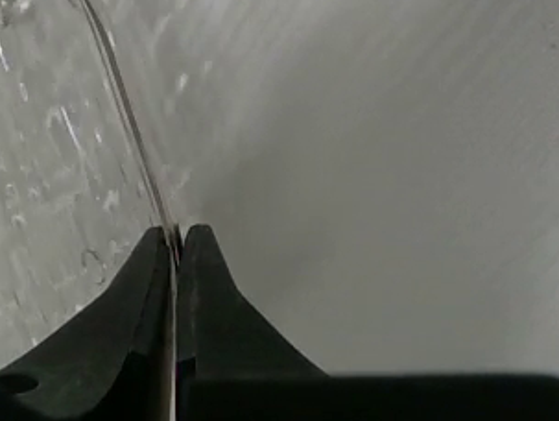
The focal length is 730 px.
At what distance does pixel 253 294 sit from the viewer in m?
0.182

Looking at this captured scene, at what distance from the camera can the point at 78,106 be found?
165 millimetres

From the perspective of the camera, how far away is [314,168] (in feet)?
0.546

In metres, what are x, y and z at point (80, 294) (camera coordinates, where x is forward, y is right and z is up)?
(0.184, -0.051, -0.021)

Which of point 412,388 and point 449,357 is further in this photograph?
point 449,357

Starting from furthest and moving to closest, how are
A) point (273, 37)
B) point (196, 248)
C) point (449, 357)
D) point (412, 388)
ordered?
point (449, 357), point (273, 37), point (196, 248), point (412, 388)

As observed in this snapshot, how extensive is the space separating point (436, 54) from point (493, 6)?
0.56 inches

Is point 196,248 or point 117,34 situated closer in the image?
point 196,248

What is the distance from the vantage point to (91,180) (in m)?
0.172

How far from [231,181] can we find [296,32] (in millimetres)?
38

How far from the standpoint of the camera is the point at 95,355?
0.083 metres

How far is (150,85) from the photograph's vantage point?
0.164m

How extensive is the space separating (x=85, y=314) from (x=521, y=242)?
104 mm

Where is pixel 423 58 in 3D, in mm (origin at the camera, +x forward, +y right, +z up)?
(153, 30, 32)

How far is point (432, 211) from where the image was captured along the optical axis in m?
0.166

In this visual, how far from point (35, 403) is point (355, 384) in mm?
41

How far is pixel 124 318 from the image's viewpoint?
0.310 ft

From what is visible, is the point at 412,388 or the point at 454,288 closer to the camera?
the point at 412,388

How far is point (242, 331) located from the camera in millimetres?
91

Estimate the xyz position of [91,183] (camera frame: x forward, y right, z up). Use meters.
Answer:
(0.172, -0.045, 0.006)

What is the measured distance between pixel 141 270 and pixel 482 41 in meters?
0.084

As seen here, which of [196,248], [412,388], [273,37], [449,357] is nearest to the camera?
[412,388]
